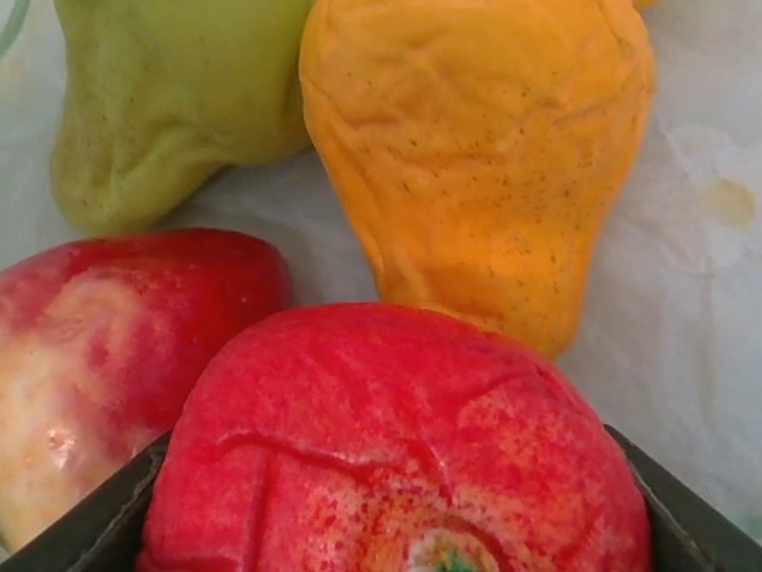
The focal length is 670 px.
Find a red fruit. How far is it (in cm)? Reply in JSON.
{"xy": [404, 528], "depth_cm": 6.6}
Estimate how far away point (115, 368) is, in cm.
10.6
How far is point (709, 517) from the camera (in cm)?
6.6
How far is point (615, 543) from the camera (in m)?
0.069
